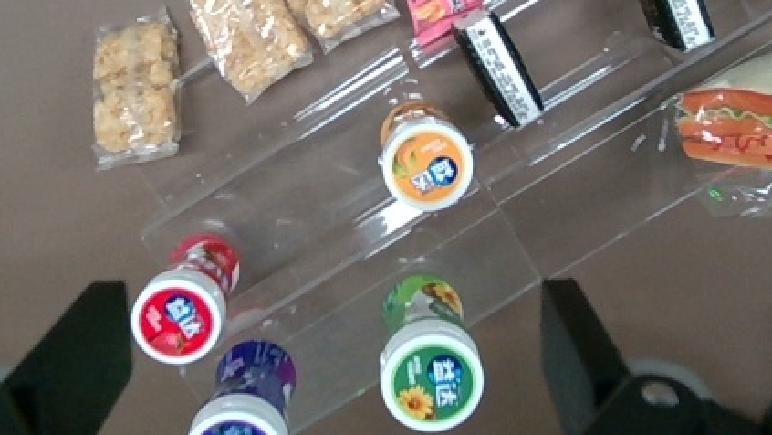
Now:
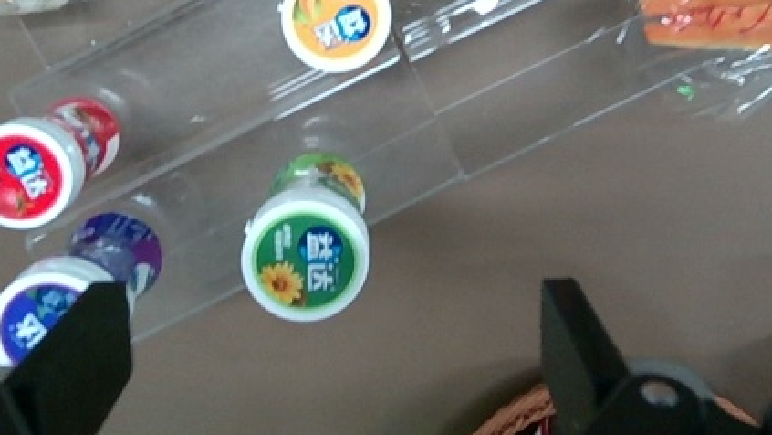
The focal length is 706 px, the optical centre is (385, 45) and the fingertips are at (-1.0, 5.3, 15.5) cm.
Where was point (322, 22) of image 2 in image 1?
[417, 173]
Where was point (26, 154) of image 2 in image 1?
[181, 303]
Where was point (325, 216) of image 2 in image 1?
[446, 345]
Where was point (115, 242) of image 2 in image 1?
[263, 370]
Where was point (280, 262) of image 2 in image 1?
[413, 386]
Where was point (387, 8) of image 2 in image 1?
[469, 154]
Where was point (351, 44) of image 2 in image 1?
[442, 188]
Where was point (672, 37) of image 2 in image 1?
[708, 154]
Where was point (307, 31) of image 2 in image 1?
[405, 181]
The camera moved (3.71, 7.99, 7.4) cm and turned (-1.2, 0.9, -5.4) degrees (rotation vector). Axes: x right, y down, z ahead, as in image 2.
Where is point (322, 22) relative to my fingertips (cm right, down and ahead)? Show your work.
In image 1: (417, 173)
Lens distortion: small
Corrected for the turn = (417, 173) rotated by (1.2, -0.9, 5.4) degrees = (394, 160)
Parallax in y = 160 - 22 = 138 px
Pixels from centre = 160 - 45 = 115 px
Depth = (focal length × move down - pixels from centre × move ahead) / parallax = (706 × 7.99 - 115 × 7.4) / 138 = (5640.94 - 851) / 138 = 4789.94 / 138 = 34.7 cm
Right of the camera = (x - centre x) × depth / focal length = (322 - 385) × 34.7 / 706 = -3.1 cm
Down from the camera = (y - centre y) × depth / focal length = (22 - 45) × 34.7 / 706 = -1.1 cm
From the fingertips = (right, down, depth) - fingertips = (-3.1, -1.1, 34.7) - (-1.0, 5.3, 15.5) = (-2.1, -6.4, 19.2) cm
Would closing now pinch that exact spot? no
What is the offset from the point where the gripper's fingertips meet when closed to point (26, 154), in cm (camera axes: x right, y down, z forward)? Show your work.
In image 1: (181, 303)
Lens distortion: small
Corrected for the turn = (181, 303) rotated by (1.2, -0.9, 5.4) degrees = (148, 267)
Parallax in x = 148 - 26 = 122 px
Pixels from centre = 148 - 385 = -237 px
Depth = (focal length × move right - pixels from centre × move ahead) / parallax = (706 × 3.71 - (-237) × 7.4) / 122 = (2619.26 - (-1753.8)) / 122 = 4373.06 / 122 = 35.8 cm
Right of the camera ≈ -18.4 cm
Down from the camera ≈ 5.6 cm
From the fingertips = (right, down, depth) - fingertips = (-18.4, 5.6, 35.8) - (-1.0, 5.3, 15.5) = (-17.4, 0.3, 20.3) cm
Would closing now pinch that exact spot? no
